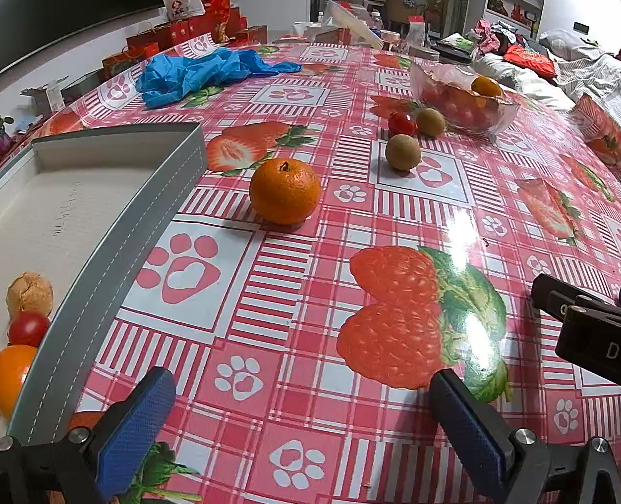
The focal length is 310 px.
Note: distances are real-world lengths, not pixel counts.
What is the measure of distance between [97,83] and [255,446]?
2098 mm

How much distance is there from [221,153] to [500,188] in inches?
8.62

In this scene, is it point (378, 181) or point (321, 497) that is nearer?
point (321, 497)

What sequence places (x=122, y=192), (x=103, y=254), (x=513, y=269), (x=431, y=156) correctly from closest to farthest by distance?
(x=103, y=254) → (x=513, y=269) → (x=122, y=192) → (x=431, y=156)

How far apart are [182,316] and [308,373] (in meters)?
0.06

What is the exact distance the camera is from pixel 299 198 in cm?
15.0

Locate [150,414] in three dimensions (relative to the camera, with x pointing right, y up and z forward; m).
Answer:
(-0.052, -0.052, 0.079)

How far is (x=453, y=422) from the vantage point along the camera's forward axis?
0.267 ft

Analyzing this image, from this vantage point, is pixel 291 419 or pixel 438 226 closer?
pixel 291 419

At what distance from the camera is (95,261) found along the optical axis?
0.10m

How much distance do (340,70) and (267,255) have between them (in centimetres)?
36.9

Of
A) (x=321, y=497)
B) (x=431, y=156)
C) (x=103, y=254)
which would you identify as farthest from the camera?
(x=431, y=156)

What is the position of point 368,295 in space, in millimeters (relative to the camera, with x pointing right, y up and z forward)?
(27, -19, 137)

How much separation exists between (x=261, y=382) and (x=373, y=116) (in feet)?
0.84

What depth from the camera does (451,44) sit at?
5.732 feet

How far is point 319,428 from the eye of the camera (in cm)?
9.7

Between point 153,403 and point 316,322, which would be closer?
point 153,403

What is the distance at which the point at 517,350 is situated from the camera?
0.12m

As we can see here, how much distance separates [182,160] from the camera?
16.5 centimetres

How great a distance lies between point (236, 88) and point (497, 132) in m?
0.30

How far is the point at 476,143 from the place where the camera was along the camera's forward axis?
256mm

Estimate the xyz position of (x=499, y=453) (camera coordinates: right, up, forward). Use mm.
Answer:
(49, -50, 54)

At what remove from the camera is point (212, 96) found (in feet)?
1.01
